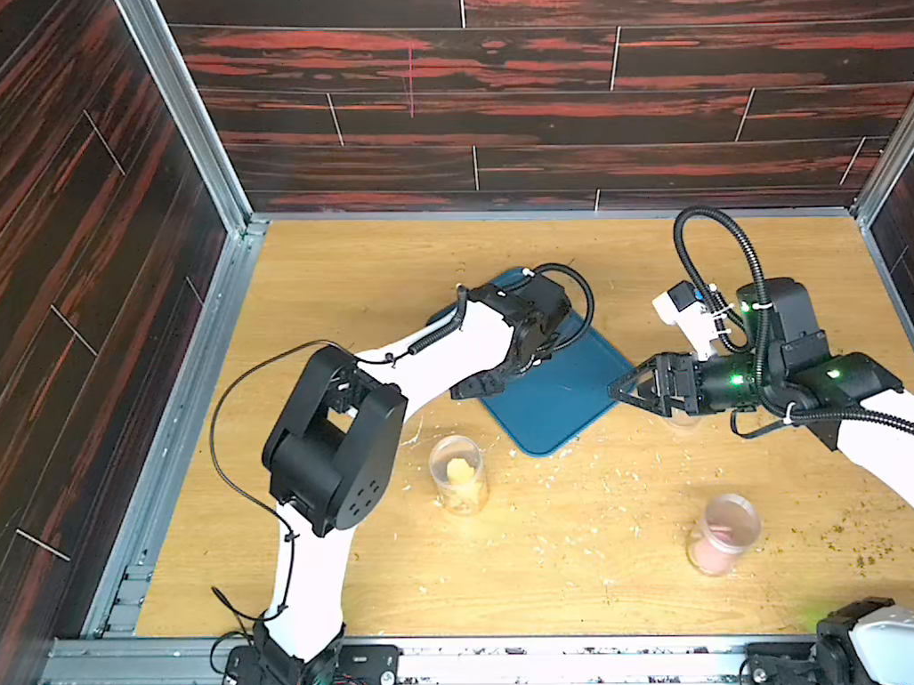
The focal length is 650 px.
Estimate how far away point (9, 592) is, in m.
0.707
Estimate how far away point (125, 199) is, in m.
0.924
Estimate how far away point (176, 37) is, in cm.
97.7
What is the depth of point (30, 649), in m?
0.741
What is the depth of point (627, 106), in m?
1.058
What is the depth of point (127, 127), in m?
0.921
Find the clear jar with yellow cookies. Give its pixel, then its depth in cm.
(457, 464), 86.4 cm
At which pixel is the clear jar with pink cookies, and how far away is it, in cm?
(718, 544), 75.5 cm
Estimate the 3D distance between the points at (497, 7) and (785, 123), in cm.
51.4
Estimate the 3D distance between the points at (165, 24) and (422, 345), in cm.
71.7
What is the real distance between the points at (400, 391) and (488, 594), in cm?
41.9
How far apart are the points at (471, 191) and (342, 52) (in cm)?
34.0
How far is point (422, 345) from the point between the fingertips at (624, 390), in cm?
28.3
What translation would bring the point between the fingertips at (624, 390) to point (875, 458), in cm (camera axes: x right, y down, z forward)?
16.9, 1.5, -23.3
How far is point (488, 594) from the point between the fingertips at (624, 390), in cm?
31.5
